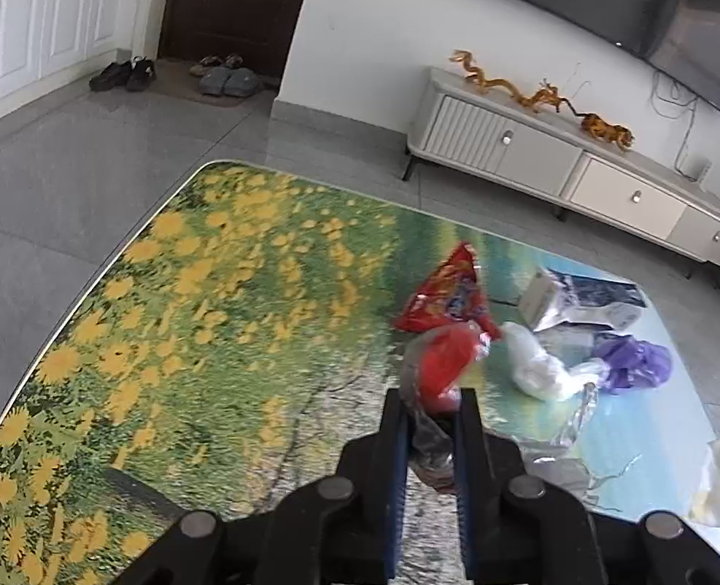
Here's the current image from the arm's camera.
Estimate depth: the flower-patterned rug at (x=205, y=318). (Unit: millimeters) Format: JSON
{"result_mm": 311}
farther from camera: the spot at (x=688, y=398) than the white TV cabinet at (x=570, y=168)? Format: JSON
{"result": false}
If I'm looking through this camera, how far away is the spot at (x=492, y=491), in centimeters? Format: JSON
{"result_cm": 7.8}
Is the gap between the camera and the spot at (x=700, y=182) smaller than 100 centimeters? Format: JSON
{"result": false}
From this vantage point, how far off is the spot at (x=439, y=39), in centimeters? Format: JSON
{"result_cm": 155.7}
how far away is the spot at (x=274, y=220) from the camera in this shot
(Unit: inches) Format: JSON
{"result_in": 16.7}
